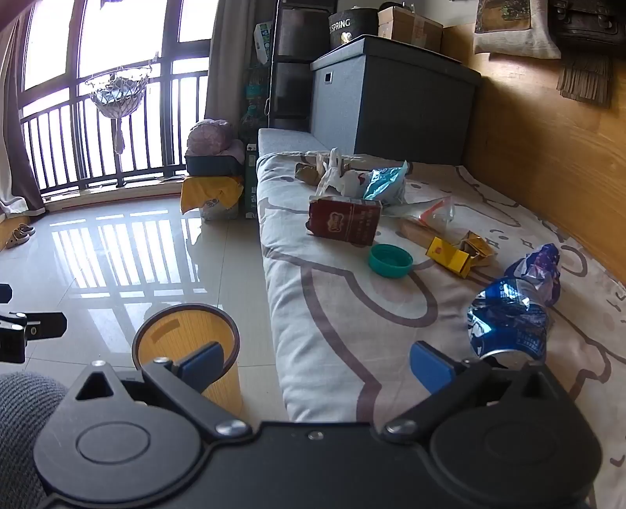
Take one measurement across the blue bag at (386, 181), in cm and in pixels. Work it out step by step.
Physical span ≈ 5.5 cm
Endpoints: (369, 178), (404, 185)
Span in the image = √((404 - 369)² + (185 - 178)²) = 36 px
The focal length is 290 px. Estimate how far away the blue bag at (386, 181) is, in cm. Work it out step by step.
Distance from the camera = focal length × physical span / span in the image = 290 × 5.5 / 36 = 44.3 cm
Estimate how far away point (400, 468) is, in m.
0.04
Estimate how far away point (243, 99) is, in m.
1.58
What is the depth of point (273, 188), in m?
0.50
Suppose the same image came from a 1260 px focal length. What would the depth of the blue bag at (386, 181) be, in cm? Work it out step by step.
Distance from the camera = focal length × physical span / span in the image = 1260 × 5.5 / 36 = 192.5 cm
